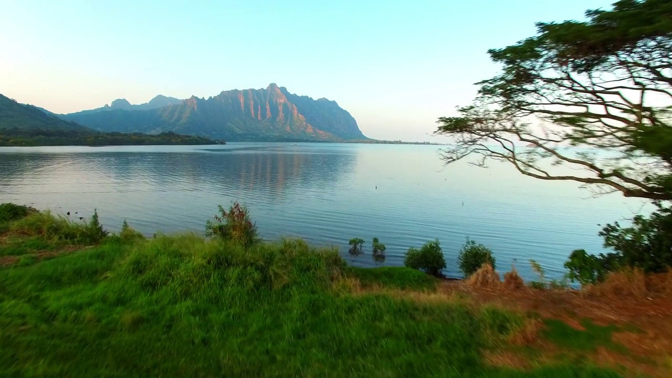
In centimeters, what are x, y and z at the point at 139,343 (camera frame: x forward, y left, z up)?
(550, 297, -234)

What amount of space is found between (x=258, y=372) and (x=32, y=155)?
322 ft

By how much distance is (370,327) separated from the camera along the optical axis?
627 cm

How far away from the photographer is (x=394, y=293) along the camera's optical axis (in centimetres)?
833

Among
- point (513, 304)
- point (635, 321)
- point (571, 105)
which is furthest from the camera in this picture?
point (571, 105)

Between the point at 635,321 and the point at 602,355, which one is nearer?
the point at 602,355

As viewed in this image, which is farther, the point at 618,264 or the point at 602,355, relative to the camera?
the point at 618,264

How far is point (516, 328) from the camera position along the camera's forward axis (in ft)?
19.2

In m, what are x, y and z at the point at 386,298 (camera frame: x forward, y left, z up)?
(7.51, -1.04, -2.27)

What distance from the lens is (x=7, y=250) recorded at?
1088 cm

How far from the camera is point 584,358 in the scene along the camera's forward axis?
5.01 m

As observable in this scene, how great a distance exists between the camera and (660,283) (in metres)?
8.16

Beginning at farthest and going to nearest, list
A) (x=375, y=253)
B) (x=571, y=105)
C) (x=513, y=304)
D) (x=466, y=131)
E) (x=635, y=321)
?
(x=375, y=253), (x=466, y=131), (x=571, y=105), (x=513, y=304), (x=635, y=321)

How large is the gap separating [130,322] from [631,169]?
35.2 feet

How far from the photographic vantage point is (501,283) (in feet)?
33.0

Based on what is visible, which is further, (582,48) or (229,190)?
(229,190)

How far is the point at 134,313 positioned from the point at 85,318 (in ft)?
2.40

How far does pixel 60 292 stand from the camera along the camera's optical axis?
7570 millimetres

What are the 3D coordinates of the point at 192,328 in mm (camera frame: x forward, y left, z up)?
(6320, 2501, -2428)

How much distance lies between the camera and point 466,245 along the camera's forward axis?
68.0 feet

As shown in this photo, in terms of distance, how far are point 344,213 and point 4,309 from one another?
82.2 feet

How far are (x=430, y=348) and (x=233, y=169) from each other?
6042cm

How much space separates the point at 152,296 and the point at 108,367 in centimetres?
324
